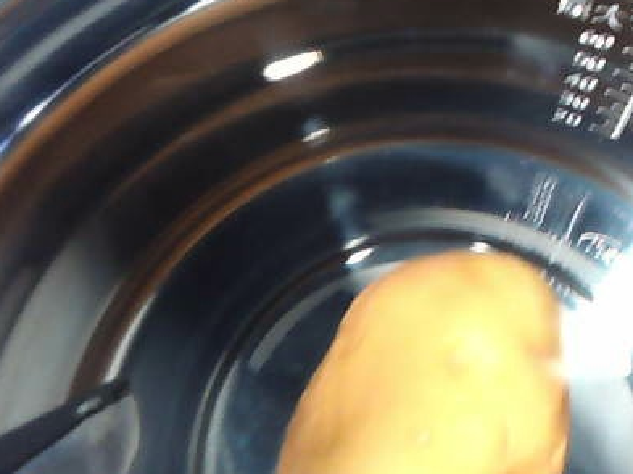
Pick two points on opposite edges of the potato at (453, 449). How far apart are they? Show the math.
Real span ≈ 6.0 cm
Edge pixels: (282, 449), (564, 449)
Span in the image = 564 - 282 = 282 px
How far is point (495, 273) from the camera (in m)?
0.16
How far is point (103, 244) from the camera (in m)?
0.18
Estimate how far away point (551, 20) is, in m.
0.17
